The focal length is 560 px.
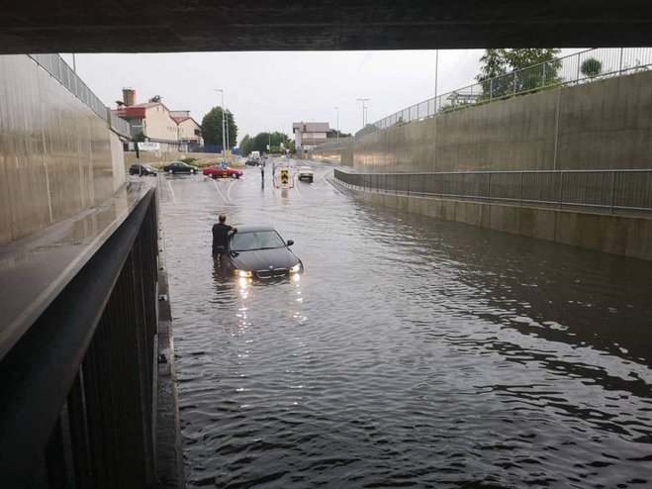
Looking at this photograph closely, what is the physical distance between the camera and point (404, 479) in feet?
16.3

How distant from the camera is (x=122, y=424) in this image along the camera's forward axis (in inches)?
86.0

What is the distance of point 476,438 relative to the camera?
18.7ft

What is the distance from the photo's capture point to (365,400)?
664 centimetres

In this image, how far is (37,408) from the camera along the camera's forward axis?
892mm

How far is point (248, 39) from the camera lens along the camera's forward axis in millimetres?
9806

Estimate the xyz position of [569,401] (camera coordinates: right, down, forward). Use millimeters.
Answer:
(2878, 1855, 6591)

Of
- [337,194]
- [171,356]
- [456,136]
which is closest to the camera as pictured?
[171,356]

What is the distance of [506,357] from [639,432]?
2.38 m

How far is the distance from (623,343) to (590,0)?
5095mm

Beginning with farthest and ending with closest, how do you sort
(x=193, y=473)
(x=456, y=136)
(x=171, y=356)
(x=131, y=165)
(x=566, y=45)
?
(x=131, y=165)
(x=456, y=136)
(x=566, y=45)
(x=171, y=356)
(x=193, y=473)

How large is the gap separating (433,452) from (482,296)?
22.4 ft

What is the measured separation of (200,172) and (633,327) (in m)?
74.4

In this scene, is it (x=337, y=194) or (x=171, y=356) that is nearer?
(x=171, y=356)

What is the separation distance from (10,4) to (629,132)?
17314mm

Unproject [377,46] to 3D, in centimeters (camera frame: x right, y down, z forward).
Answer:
(97, -373, 1048)

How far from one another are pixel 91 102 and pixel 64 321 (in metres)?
35.4

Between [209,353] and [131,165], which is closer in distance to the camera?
[209,353]

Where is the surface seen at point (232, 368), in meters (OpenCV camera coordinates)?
(-1.29, 1.70, 7.65)

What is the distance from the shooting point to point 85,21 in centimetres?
844

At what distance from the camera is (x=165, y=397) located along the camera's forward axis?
5.27 meters

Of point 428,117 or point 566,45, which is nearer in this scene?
point 566,45

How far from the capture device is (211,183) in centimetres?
5526
